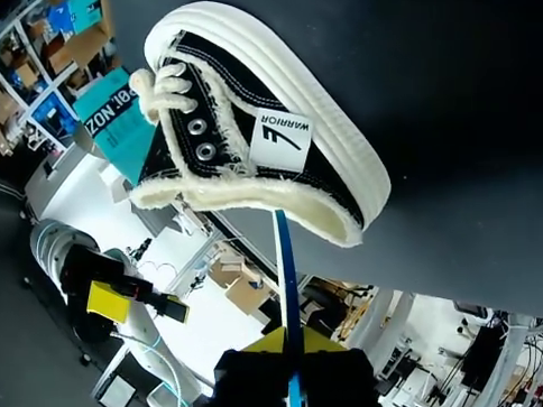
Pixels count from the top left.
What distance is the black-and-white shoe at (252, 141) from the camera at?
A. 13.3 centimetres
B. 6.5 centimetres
A. 13.3 centimetres
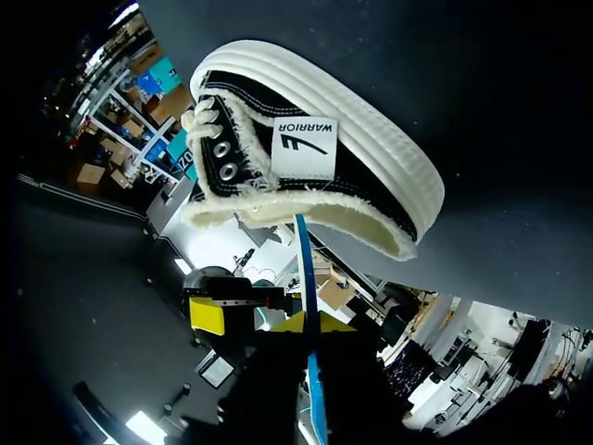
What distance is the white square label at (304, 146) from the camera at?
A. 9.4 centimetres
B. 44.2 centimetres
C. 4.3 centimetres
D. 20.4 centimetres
A. 9.4 centimetres
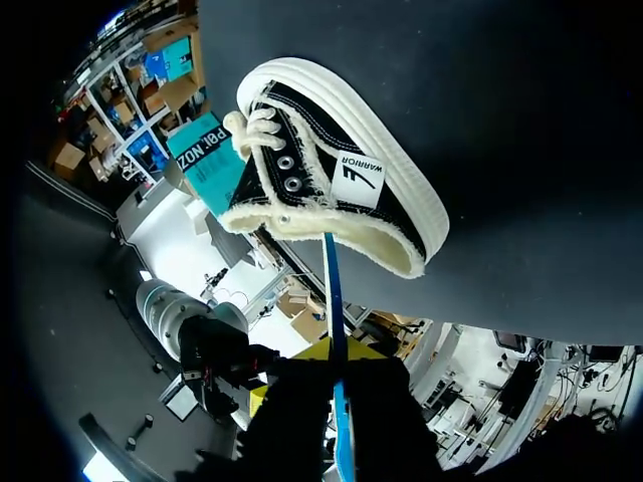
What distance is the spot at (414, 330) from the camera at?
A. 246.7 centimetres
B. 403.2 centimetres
A. 246.7 centimetres
